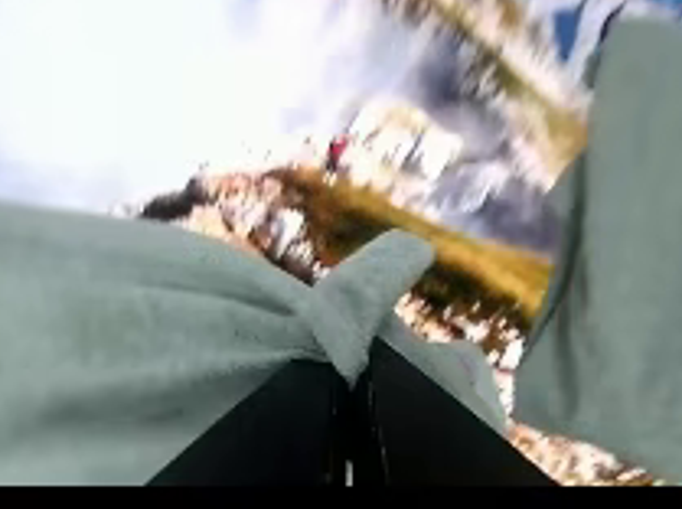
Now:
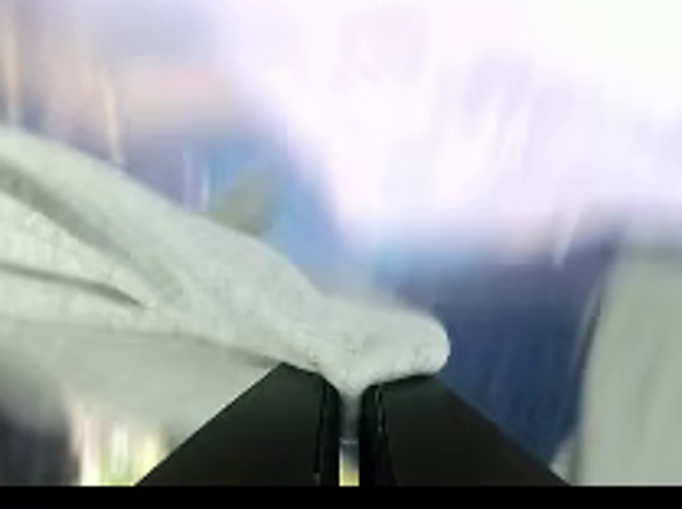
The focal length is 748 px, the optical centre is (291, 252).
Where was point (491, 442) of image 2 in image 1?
on the gripper
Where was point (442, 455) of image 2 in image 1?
on the gripper
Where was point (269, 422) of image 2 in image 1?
on the gripper
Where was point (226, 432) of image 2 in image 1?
on the gripper
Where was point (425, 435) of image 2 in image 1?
on the gripper
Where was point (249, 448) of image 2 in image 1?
on the gripper
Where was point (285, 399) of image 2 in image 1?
on the gripper
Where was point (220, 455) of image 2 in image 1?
on the gripper
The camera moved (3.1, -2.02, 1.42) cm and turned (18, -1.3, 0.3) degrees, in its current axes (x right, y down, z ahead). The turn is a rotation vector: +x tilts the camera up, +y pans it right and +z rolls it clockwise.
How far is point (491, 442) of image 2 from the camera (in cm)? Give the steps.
Same point in image 1: it moves with the camera, so can't triangulate
Estimated depth ≈ 11.6 cm
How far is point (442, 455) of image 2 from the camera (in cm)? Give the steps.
Same point in image 1: it moves with the camera, so can't triangulate
Estimated depth ≈ 11.2 cm
